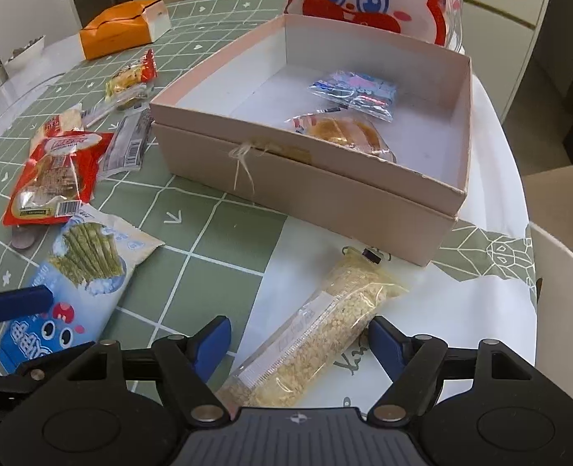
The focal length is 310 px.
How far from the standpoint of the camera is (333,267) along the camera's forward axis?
0.169 m

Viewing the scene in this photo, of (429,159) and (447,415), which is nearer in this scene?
(447,415)

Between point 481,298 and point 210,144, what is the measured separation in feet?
0.619

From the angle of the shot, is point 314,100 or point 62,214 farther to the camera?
point 314,100

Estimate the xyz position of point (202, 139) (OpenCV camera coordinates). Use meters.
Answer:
(-0.051, -0.057, 0.179)

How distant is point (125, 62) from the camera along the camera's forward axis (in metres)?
0.400

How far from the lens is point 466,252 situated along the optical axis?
17.5cm

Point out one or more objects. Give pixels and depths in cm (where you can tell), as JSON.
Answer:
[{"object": "shiny blue wrapper", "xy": [353, 93], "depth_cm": 24.4}, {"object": "coin", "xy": [25, 242]}, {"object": "wrapped round bun", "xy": [344, 132], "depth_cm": 21.2}, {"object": "open pink box", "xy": [378, 209], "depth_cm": 15.8}]

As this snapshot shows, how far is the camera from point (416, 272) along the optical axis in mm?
173

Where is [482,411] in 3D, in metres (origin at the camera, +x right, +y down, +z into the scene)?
(0.040, 0.036, 0.046)

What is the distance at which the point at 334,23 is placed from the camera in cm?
25.6

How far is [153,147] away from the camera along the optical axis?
25.4cm

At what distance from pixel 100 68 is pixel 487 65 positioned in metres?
1.323

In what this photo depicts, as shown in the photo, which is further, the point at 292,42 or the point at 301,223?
the point at 292,42

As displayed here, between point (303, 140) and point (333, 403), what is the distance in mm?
131

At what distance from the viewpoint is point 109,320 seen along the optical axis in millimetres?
165

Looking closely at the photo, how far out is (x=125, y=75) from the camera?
325mm

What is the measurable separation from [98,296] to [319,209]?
0.145 meters
